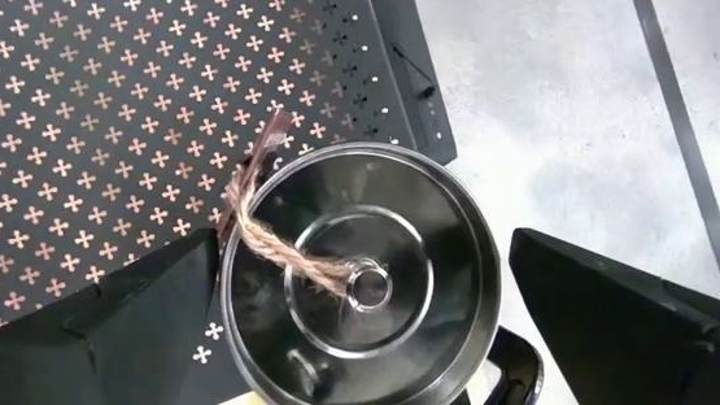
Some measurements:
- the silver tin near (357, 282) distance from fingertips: 14 mm
